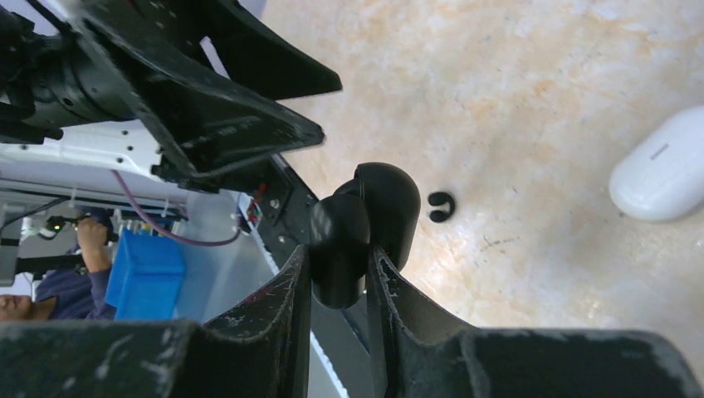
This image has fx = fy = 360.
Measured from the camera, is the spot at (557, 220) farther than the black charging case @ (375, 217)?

yes

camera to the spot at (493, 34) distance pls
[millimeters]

297

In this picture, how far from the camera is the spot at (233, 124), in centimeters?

19.8

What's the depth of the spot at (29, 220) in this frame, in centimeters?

69.7

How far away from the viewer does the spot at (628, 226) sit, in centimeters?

21.2

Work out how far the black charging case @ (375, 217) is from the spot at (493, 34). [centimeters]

24.6

